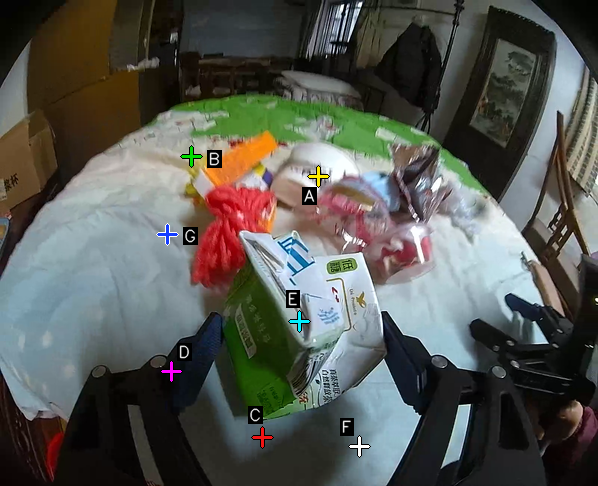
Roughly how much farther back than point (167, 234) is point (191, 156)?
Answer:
3.6 inches.
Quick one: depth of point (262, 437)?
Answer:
3.6 inches.
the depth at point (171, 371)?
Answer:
2.5 inches.
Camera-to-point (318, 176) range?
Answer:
7.8 inches.
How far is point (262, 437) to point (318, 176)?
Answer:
7.9 inches.
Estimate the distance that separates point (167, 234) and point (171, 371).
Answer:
5.2 inches.
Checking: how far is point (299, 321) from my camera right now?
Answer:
3.1 inches.
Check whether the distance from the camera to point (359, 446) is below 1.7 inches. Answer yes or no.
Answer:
No.
